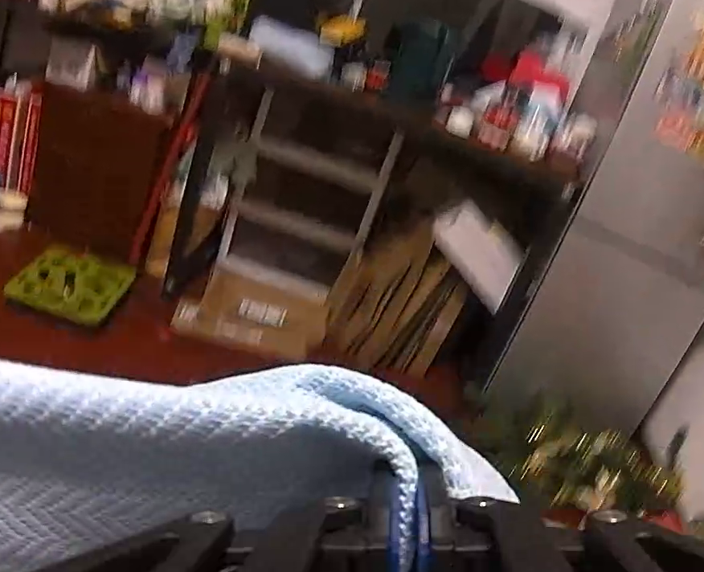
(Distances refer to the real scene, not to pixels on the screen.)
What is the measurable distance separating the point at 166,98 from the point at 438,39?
80.1cm

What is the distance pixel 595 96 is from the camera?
1.545m

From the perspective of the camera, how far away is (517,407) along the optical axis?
5.369ft

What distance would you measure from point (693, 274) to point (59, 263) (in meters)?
1.721

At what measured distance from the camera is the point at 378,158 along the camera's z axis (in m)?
1.831

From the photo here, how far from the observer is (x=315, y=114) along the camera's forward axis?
71.40 inches

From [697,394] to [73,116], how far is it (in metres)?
2.001

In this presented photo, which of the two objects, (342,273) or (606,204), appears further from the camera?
(342,273)

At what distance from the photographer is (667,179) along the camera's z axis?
53.00 inches

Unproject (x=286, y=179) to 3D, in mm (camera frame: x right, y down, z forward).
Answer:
(-205, -332, 1891)

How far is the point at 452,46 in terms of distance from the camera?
1.411 meters

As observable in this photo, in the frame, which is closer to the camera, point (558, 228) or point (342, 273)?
point (558, 228)

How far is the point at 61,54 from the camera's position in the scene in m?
1.684

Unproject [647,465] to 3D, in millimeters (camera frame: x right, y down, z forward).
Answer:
(866, 516, 1606)

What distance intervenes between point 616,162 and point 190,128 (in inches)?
44.09

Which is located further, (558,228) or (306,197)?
(306,197)

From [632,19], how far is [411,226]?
2.816ft

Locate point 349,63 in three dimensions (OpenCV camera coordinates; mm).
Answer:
(-17, -588, 1556)

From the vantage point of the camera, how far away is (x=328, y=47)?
148.0 centimetres

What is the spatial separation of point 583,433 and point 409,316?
1.990ft

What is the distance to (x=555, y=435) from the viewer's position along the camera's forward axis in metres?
1.486
